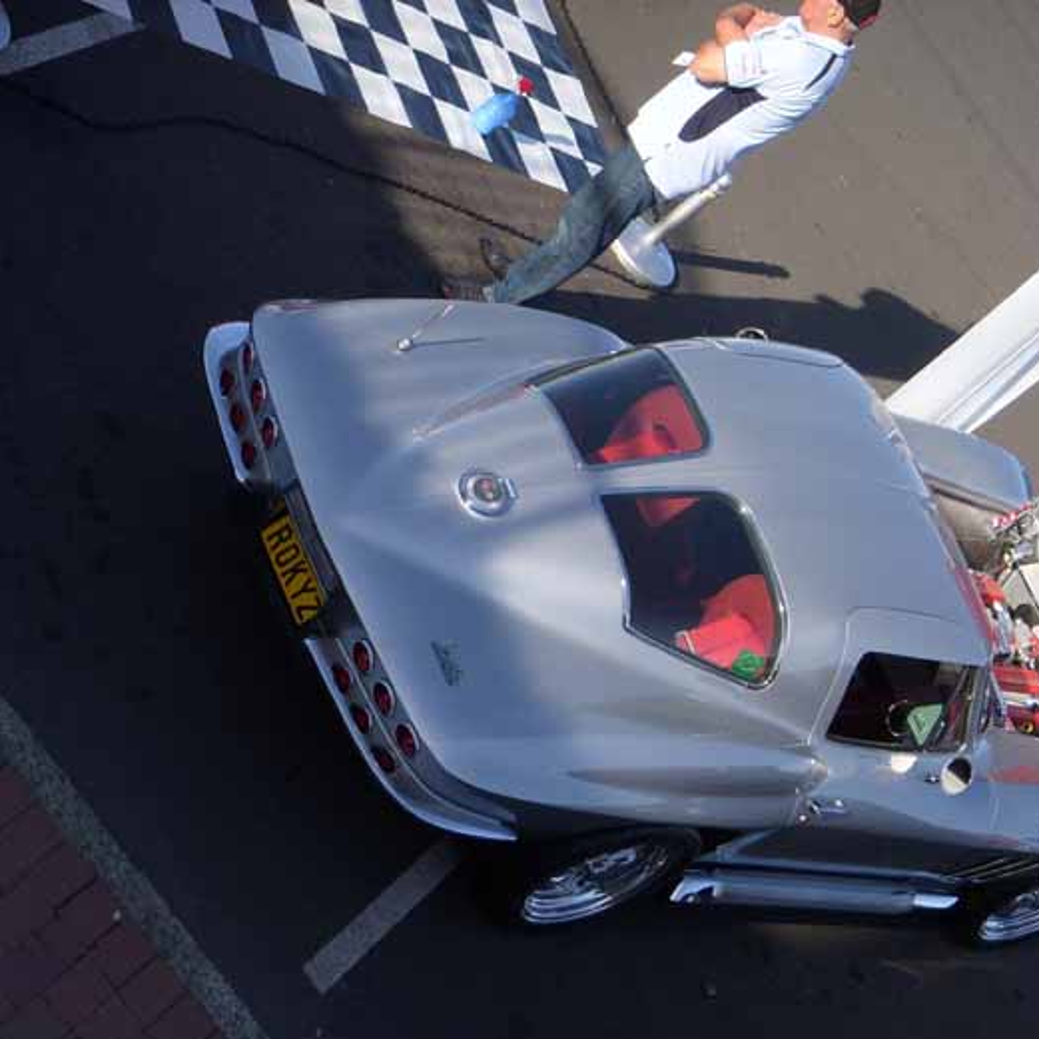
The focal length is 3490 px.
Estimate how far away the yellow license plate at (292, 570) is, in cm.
977.2
